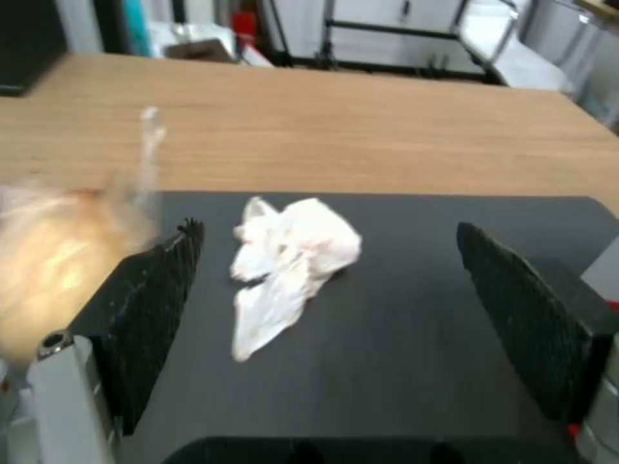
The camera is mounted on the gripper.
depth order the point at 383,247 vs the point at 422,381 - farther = The point at 383,247
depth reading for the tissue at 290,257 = 21.7 cm
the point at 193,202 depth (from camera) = 26.9 cm
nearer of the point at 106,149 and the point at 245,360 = The point at 245,360
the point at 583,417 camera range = 7.7 cm
